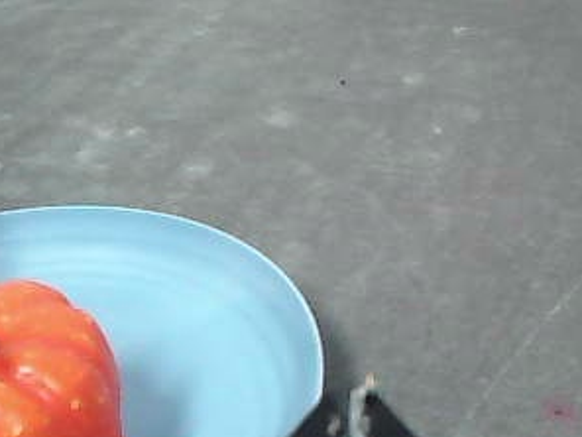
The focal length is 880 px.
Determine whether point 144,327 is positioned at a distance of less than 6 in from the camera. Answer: no
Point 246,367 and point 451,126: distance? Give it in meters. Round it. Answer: The distance of point 246,367 from point 451,126 is about 0.21 m.
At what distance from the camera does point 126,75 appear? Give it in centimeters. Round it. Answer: The depth of point 126,75 is 53 cm.
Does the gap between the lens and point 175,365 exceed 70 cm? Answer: no
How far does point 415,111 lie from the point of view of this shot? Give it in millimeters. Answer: The distance between the lens and point 415,111 is 476 mm.
